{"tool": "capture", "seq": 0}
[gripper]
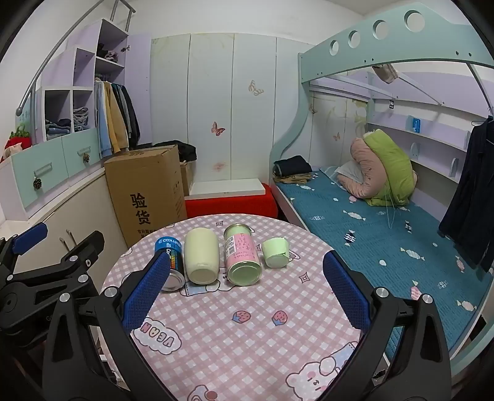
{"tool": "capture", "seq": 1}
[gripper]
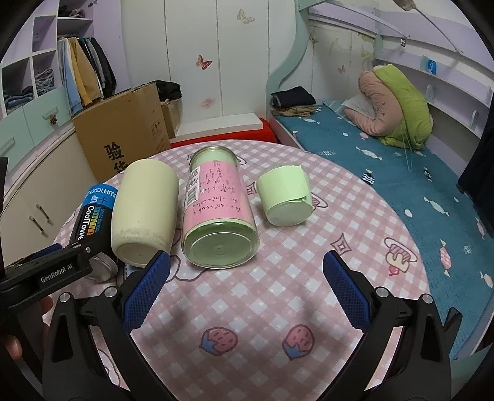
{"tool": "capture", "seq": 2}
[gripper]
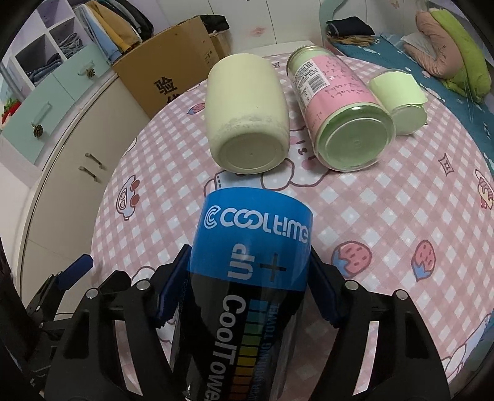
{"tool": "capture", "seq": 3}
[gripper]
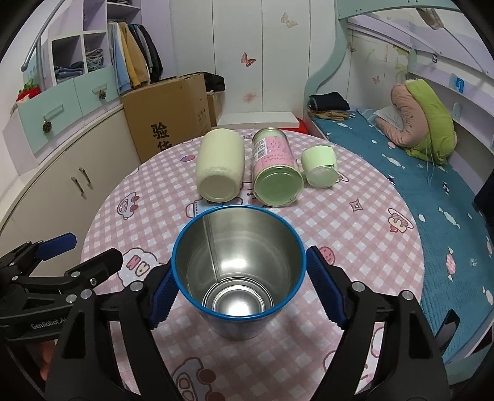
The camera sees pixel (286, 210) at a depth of 0.265 metres.
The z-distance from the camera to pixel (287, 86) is 1.424 metres.
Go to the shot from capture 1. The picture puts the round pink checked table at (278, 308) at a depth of 0.146 metres.
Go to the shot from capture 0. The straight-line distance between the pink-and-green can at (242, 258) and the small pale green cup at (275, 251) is 0.077 metres.
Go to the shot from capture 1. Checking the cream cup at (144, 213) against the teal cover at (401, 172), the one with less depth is the cream cup.
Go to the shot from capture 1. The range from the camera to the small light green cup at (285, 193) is 0.182 metres.
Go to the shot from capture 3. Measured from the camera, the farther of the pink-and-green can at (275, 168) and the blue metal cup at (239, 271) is the pink-and-green can.
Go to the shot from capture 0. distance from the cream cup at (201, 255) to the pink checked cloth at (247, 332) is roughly 0.166 metres
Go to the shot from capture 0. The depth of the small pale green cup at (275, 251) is 0.376 metres.
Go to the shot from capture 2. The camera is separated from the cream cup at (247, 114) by 0.116 metres.
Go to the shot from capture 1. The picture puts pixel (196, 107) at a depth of 1.410 metres.
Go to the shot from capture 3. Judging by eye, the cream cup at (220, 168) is 0.238 metres from the camera.
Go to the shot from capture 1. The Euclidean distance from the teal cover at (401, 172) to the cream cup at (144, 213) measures 1.105 metres.
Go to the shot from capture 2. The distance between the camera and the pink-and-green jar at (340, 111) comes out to 0.098 metres.
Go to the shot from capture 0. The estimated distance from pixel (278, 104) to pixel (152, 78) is 1.212 metres.
